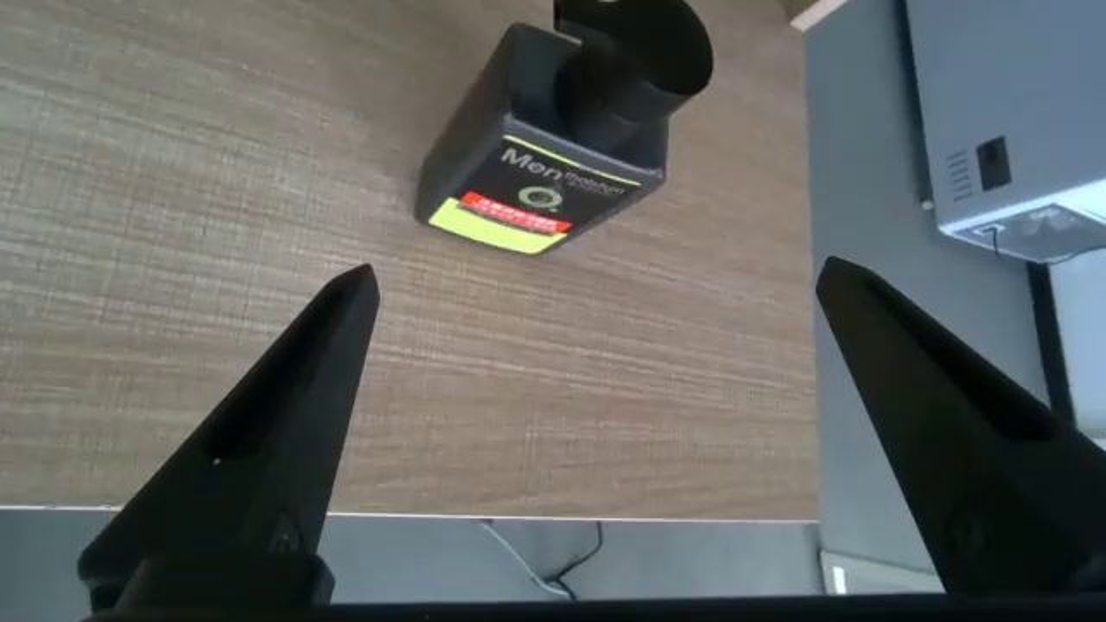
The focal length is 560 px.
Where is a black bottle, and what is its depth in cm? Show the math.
Location: (546, 158)
Endpoints: (484, 68), (663, 180)
Span in pixels = sqrt((663 - 484)**2 + (180 - 68)**2) = 211 px
True span ~ 6.8 cm
Distance = focal length * true span / span in pixels = 560 * 6.8 / 211 = 18.0 cm
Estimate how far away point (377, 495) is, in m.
0.212
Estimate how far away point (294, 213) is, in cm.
21.9
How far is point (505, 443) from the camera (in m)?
0.242
